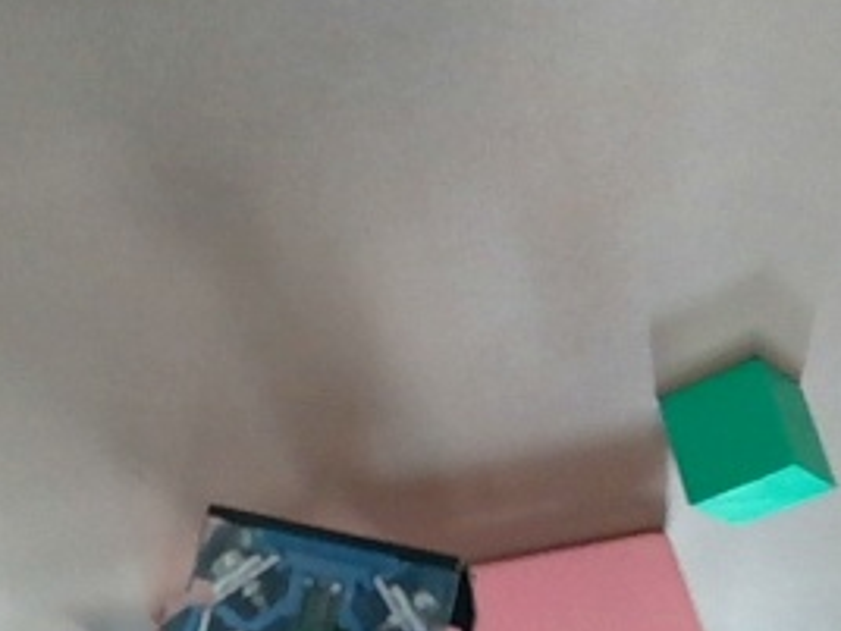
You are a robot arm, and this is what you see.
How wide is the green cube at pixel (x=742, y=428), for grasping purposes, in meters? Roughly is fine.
I'd estimate 0.06 m.
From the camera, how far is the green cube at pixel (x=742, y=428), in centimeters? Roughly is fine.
Looks like 50 cm.
